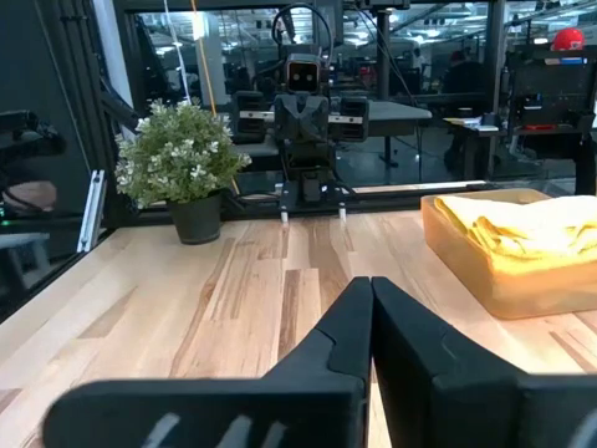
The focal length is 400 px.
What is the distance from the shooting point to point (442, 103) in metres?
3.172

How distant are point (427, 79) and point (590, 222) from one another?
3.136 m

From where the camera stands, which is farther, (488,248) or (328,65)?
(328,65)

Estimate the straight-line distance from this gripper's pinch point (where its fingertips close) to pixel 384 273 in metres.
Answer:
0.414

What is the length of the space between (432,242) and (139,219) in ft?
1.662

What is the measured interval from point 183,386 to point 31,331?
497 millimetres

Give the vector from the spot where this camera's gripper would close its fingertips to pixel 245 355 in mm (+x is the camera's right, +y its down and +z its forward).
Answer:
(-69, 102, 271)

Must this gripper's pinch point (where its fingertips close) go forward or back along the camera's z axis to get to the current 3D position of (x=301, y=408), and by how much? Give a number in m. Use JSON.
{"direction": "back", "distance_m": 0.072}

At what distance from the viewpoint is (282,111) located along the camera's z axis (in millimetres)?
566

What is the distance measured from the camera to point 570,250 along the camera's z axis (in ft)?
1.193

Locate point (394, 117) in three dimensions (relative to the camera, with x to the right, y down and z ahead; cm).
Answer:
(25.9, -28.4, 106.1)

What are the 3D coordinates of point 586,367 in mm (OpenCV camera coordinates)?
(247, 124, 321)

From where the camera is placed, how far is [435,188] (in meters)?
0.813

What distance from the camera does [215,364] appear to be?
371 millimetres

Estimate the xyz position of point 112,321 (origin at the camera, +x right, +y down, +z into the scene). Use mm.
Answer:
(-197, 104, 450)

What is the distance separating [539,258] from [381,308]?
0.358m

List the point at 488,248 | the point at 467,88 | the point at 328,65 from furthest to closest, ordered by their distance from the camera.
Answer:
the point at 467,88 → the point at 328,65 → the point at 488,248

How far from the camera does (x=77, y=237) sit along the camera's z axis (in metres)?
0.701

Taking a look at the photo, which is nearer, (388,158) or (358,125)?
(358,125)

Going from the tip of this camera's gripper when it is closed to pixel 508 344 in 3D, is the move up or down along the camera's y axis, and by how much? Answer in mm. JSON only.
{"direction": "down", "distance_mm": 94}

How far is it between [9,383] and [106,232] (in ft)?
1.252

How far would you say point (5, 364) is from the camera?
396 mm

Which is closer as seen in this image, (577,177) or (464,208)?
(464,208)

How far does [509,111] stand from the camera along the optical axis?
2.149 m

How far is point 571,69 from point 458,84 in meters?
1.205

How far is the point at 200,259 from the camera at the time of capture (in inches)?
23.22

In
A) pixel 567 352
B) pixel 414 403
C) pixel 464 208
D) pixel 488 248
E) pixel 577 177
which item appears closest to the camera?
pixel 414 403
